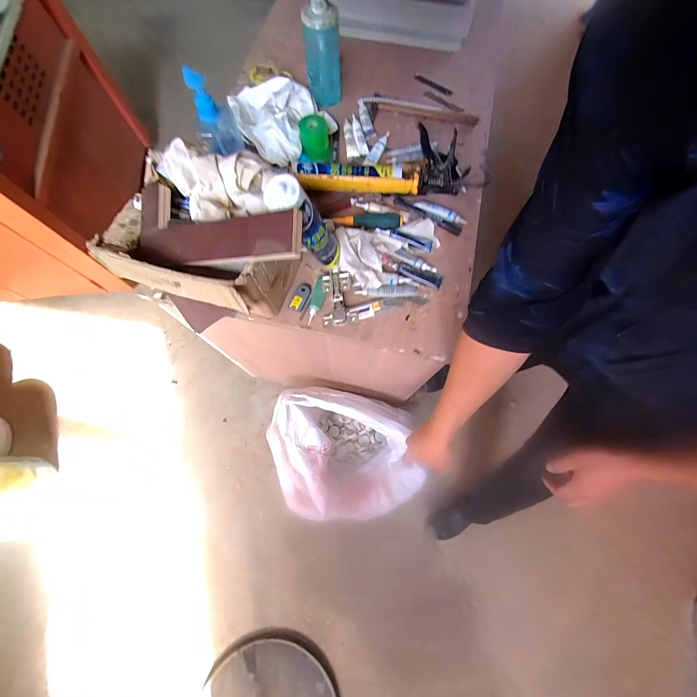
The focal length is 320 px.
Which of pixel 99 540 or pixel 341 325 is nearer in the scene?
pixel 341 325

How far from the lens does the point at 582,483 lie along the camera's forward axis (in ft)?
1.706

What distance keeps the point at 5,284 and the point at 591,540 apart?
2.467m

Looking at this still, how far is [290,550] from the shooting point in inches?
45.81

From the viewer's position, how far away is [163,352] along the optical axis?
4.803 feet

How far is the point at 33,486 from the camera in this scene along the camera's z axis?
3.825ft

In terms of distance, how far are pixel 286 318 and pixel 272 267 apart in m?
0.129

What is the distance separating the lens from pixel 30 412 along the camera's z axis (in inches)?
53.65

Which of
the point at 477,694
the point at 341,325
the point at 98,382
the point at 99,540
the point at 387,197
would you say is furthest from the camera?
the point at 98,382

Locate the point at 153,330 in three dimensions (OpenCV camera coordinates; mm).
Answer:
(-899, -82, 1467)

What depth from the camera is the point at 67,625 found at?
3.482ft

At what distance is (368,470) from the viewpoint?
3.420ft

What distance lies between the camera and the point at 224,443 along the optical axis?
1.325 m

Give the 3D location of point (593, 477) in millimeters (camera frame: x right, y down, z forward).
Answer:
(393, 207, 511)

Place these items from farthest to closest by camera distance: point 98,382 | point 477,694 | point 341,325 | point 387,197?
point 98,382 → point 477,694 → point 387,197 → point 341,325

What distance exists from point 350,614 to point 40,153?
1.928 m

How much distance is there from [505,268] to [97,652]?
1656 mm

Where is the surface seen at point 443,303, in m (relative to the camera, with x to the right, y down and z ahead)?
(0.169, -0.081, 0.567)

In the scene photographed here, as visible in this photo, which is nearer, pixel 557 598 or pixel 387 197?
pixel 387 197

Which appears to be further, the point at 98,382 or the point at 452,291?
the point at 98,382

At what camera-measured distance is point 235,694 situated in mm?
994

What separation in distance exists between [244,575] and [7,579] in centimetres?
94.0

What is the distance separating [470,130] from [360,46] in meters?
0.377
